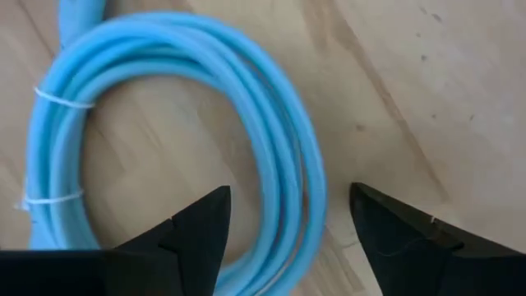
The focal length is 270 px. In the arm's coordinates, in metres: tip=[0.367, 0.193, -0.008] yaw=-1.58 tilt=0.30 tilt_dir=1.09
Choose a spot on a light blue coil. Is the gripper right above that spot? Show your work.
Light blue coil: at (152, 43)
Where the gripper would land: (289, 194)
Offset right in the picture: about -0.047 m
Offset up in the picture: about 0.058 m
Picture right, in the arm's axes = (cos(yaw), sin(yaw)) = (cos(-1.58), sin(-1.58)) = (-0.009, -1.000)
Picture up, in the arm's axes = (-sin(yaw), cos(yaw)) = (1.000, -0.009)
Move = offset right * picture right + offset up * picture up = -0.047 * (-0.009, -1.000) + 0.058 * (1.000, -0.009) = (0.058, 0.046) m
Goal = tip + move = (0.367, 0.193) + (0.058, 0.046) = (0.425, 0.239) m
Distance to move = sqrt(0.058^2 + 0.046^2) = 0.074 m
Lined up (within 0.02 m)? 0.074 >= 0.02, so no
